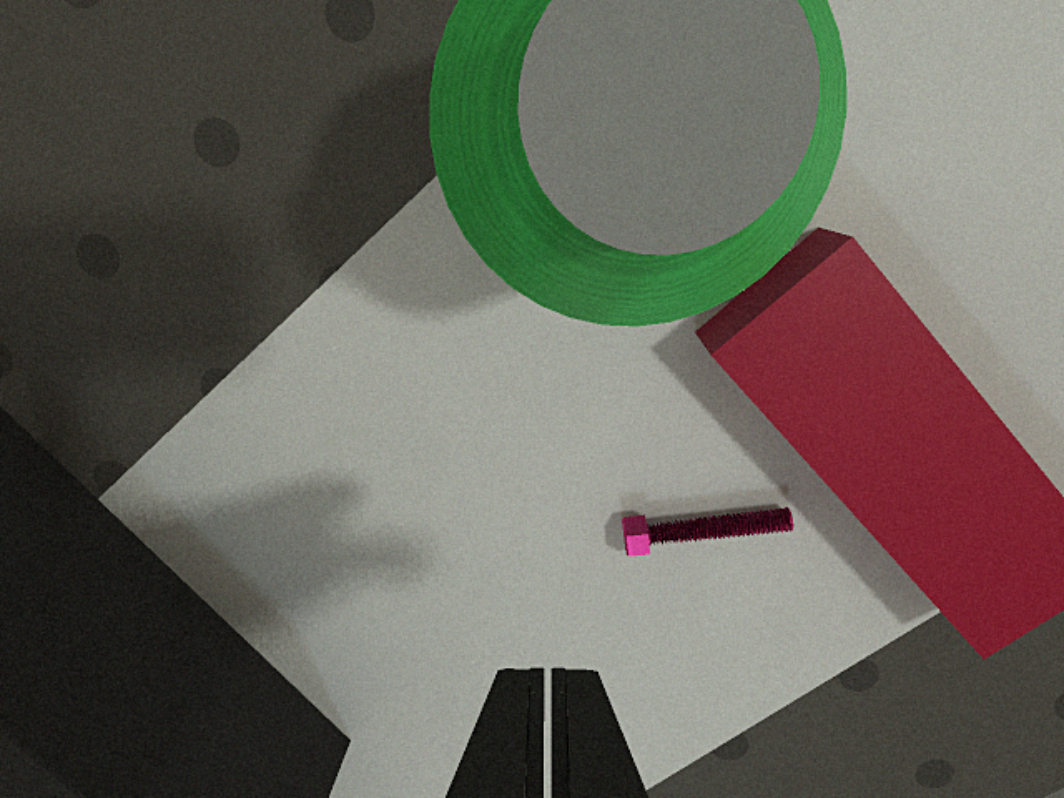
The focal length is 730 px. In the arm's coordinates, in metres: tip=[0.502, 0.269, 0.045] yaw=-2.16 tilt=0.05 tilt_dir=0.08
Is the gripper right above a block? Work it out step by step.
Block: pixel (898, 436)
Going straight down, the gripper lands at: (562, 400)
Gap right in the image ~ 0.092 m
Gap up in the image ~ 0.000 m
Image right, in the arm's axes = (cos(yaw), sin(yaw)) = (cos(-2.16), sin(-2.16)) = (-0.556, -0.831)
Image up, in the arm's axes = (-sin(yaw), cos(yaw)) = (0.831, -0.556)
Move = gap right * image right + gap up * image up = 0.092 * (-0.556, -0.831) + 0.000 * (0.831, -0.556) = (-0.051, -0.076) m
Target = tip + move = (0.502, 0.269) + (-0.051, -0.076) = (0.451, 0.193) m
Distance to move = sqrt((-0.051)**2 + (-0.076)**2) = 0.092 m
Lined up (within 0.02 m)? 0.092 >= 0.02, so no
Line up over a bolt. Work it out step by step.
Bolt: pixel (702, 529)
Going straight down, the gripper lands at: (562, 400)
Gap right in the image ~ 0.045 m
Gap up in the image ~ -0.040 m
Image right, in the arm's axes = (cos(yaw), sin(yaw)) = (cos(-2.16), sin(-2.16)) = (-0.556, -0.831)
Image up, in the arm's axes = (-sin(yaw), cos(yaw)) = (0.831, -0.556)
Move = gap right * image right + gap up * image up = 0.045 * (-0.556, -0.831) + (-0.040) * (0.831, -0.556) = (-0.058, -0.015) m
Target = tip + move = (0.502, 0.269) + (-0.058, -0.015) = (0.444, 0.254) m
Distance to move = sqrt((-0.058)**2 + (-0.015)**2) = 0.060 m
Lined up before moving (within 0.02 m)? 0.060 >= 0.02, so no
